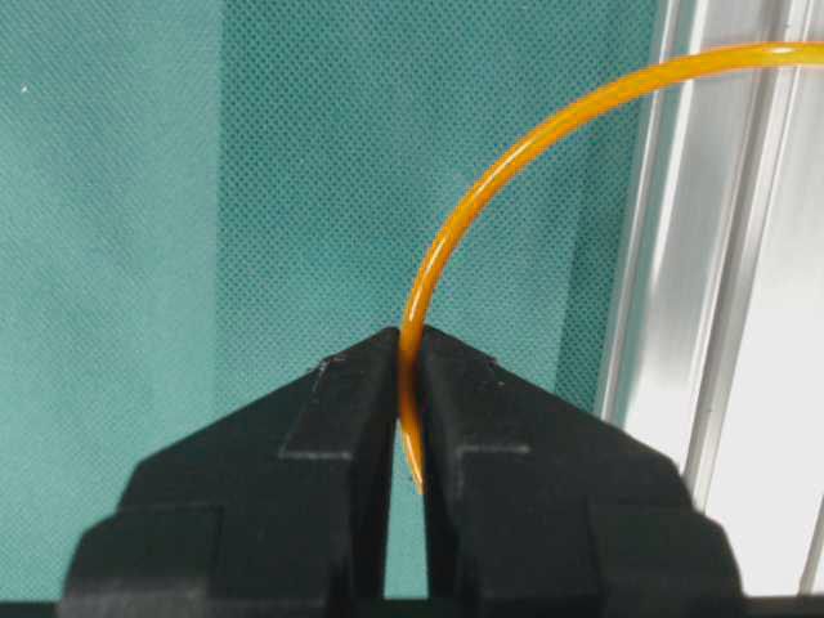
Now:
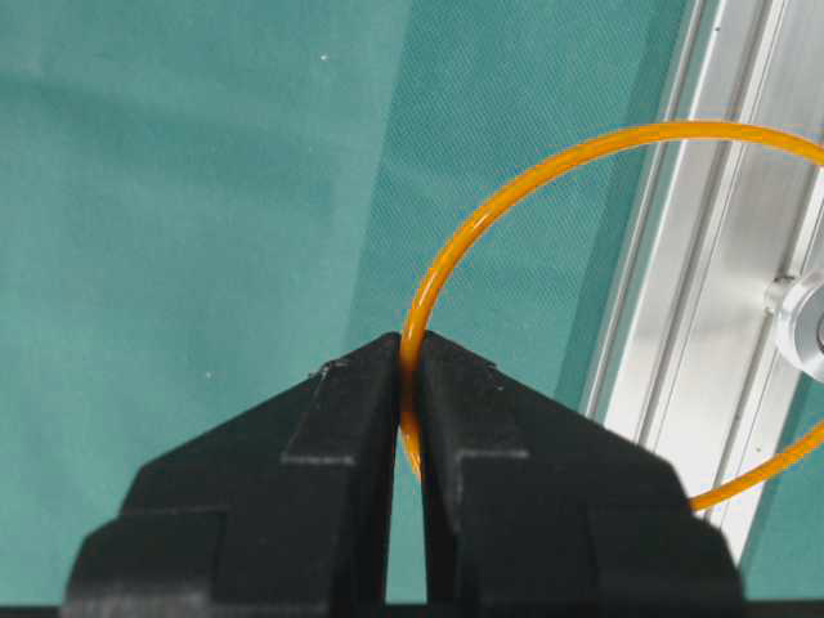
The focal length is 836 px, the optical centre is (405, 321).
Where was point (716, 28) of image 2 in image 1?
out of view
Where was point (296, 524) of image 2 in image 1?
on the gripper
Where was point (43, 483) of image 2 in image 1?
out of view
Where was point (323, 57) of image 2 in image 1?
out of view
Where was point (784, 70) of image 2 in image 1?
out of view
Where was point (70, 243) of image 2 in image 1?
out of view
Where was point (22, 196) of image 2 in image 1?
out of view
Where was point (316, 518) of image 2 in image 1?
on the gripper
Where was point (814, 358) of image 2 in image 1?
out of view
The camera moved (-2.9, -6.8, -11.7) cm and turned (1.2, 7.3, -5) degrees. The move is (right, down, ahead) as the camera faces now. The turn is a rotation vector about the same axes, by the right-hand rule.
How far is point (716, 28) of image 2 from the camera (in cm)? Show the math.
Same point in image 1: out of view, so can't triangulate
Depth: about 23.6 cm
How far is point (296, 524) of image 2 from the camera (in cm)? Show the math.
Same point in image 1: it moves with the camera, so can't triangulate
Depth: about 7.3 cm
